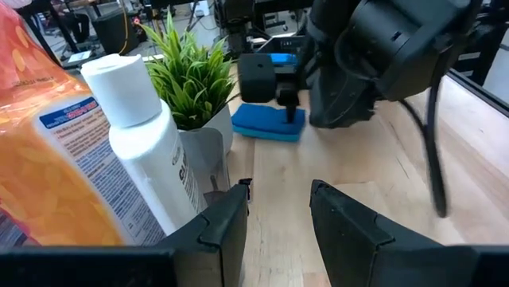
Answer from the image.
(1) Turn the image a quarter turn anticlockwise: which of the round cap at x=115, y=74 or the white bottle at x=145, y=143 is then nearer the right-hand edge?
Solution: The white bottle.
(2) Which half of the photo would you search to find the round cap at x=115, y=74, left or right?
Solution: Left.
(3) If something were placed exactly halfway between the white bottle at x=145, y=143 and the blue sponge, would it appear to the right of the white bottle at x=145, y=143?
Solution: Yes.
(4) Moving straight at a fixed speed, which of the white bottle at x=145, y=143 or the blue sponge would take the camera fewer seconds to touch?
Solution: The white bottle.
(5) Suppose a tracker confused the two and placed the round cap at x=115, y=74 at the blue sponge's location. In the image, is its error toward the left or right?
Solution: Right.
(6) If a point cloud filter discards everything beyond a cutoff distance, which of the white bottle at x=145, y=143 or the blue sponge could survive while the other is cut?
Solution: The white bottle.
